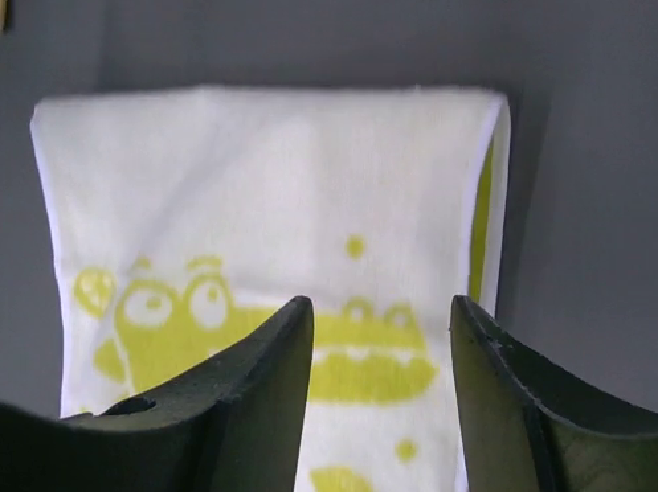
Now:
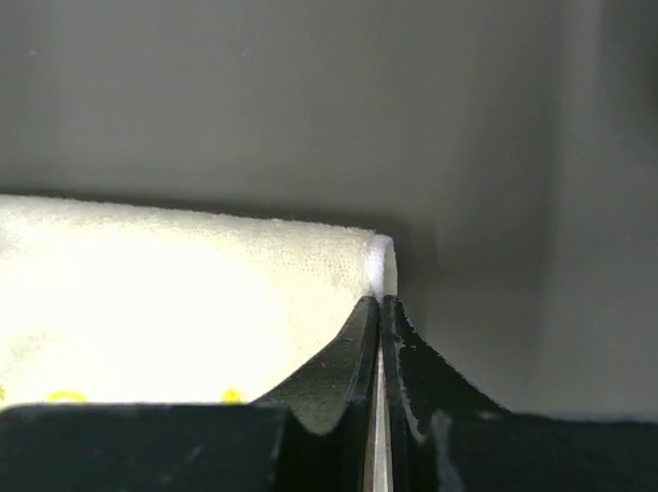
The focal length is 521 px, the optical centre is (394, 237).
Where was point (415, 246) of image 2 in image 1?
[535, 94]
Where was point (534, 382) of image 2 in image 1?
[612, 205]
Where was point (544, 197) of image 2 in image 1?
[642, 61]
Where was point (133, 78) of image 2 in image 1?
out of view
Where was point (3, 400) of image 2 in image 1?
[148, 208]
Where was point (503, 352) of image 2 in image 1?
[592, 180]
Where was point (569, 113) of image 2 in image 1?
out of view
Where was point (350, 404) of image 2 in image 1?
on the gripper
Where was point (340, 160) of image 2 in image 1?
[489, 26]
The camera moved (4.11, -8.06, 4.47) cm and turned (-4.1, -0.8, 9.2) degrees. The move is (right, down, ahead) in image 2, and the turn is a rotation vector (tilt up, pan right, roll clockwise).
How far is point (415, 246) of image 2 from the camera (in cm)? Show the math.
Same point in image 1: (535, 94)
Lens distortion: small
Corrected for the turn = (535, 94) rotated by (4.1, 0.8, -9.2) degrees = (518, 30)
Disparity in y = 30 - 246 = -216 px
Pixels from centre = 30 - 237 = -207 px
Depth = (focal length * move down - pixels from centre * move ahead) / disparity = (521 * (-8.06) - (-207) * 4.47) / (-216) = (-4199.26 - (-925.29)) / (-216) = -3273.97 / (-216) = 15.2 cm
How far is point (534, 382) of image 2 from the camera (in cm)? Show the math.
Same point in image 1: (612, 205)
Lens distortion: small
Corrected for the turn = (612, 205) rotated by (4.1, 0.8, -9.2) degrees = (612, 132)
Disparity in y = 132 - 382 = -250 px
Pixels from centre = 132 - 237 = -105 px
Depth = (focal length * move down - pixels from centre * move ahead) / disparity = (521 * (-8.06) - (-105) * 4.47) / (-250) = (-4199.26 - (-469.35)) / (-250) = -3729.91 / (-250) = 14.9 cm
